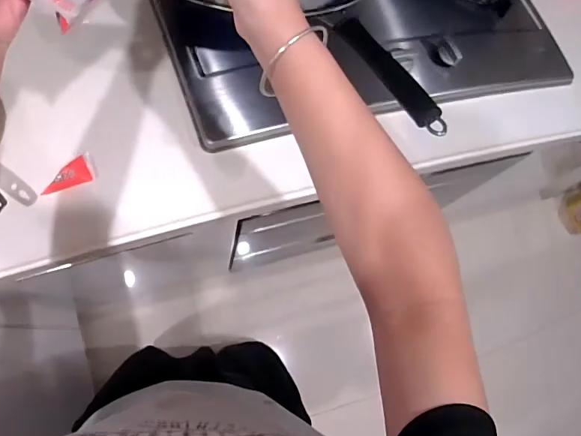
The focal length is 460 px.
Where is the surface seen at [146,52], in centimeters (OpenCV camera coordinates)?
(-19.2, -24.2, 61.2)

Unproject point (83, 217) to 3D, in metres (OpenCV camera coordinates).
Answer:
(-0.259, -0.004, 0.541)

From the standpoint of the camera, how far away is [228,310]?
54.01 inches

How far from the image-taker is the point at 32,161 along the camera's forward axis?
548 millimetres

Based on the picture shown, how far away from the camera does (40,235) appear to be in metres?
0.528

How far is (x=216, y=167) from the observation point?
582 mm

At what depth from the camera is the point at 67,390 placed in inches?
45.12

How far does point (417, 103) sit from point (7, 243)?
1.687ft

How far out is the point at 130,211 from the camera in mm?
552

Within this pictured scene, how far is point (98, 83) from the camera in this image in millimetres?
588

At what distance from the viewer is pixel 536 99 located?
2.183 ft

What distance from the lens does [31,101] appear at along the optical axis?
56.6 centimetres

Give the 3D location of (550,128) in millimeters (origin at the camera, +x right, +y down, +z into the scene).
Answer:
(453, -159, 687)
